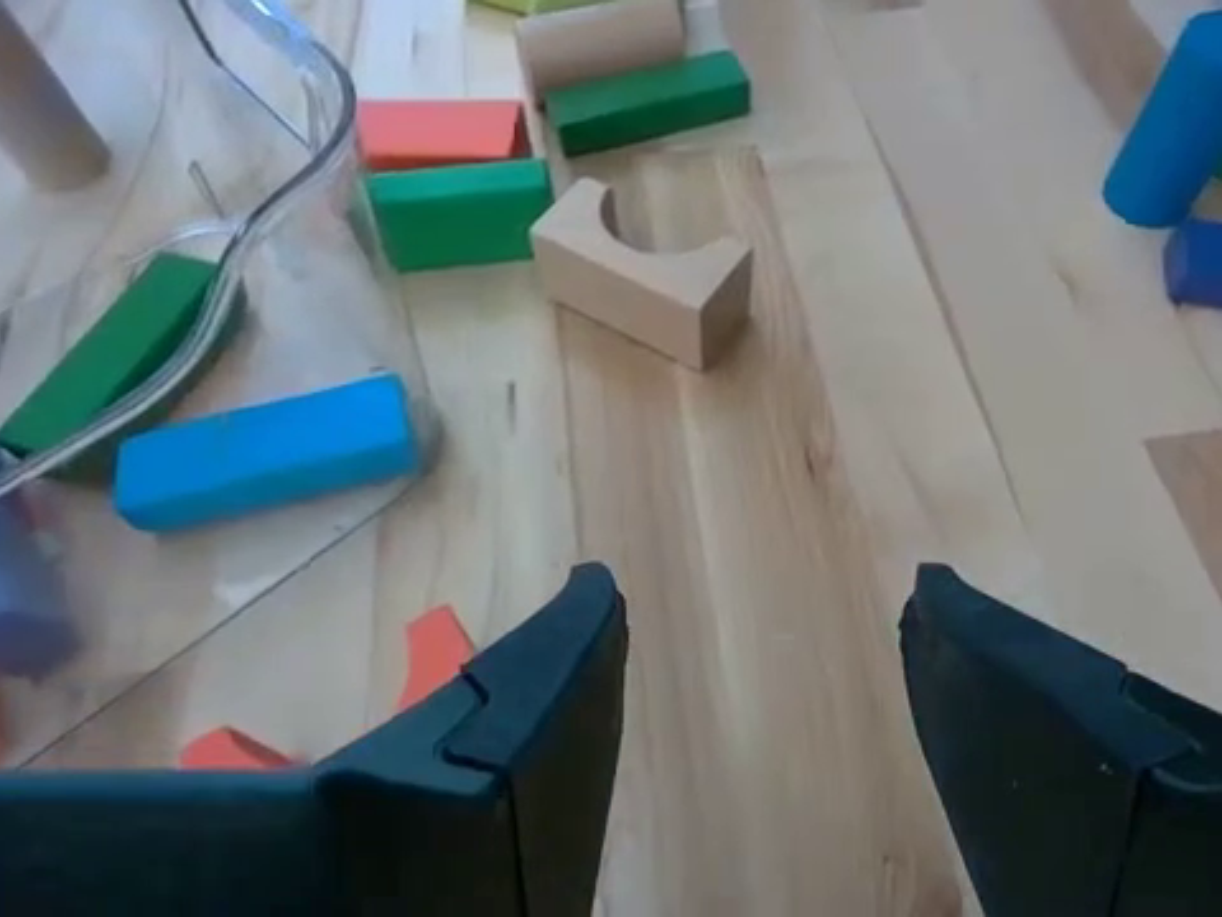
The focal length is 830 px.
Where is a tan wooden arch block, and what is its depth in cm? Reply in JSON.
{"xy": [668, 296], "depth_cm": 23.1}
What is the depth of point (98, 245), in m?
0.283
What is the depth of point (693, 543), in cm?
22.2
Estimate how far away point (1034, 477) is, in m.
0.232
